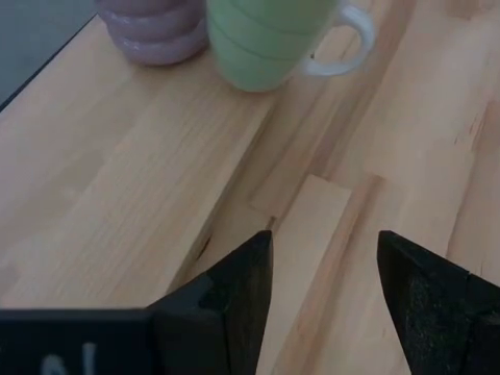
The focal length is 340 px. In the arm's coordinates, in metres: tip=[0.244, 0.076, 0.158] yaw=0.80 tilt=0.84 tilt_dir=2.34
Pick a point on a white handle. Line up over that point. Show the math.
White handle: at (345, 47)
Spot straight below the gripper: (307, 319)
Error right in the picture: about 0.044 m
Error up in the picture: about 0.281 m
Picture right, in the arm's axes = (cos(yaw), sin(yaw)) = (cos(0.80), sin(0.80)) = (0.697, 0.717)
Picture up, in the arm's axes = (-sin(yaw), cos(yaw)) = (-0.717, 0.697)
Move = error right * picture right + error up * picture up = 0.044 * (0.697, 0.717) + 0.281 * (-0.717, 0.697) = (-0.171, 0.227) m
Target = tip + move = (0.244, 0.076) + (-0.171, 0.227) = (0.073, 0.303) m
Length of the move = sqrt((-0.171)^2 + 0.227^2) = 0.284 m
Lined up before moving (within 0.02 m)? 0.284 >= 0.02, so no
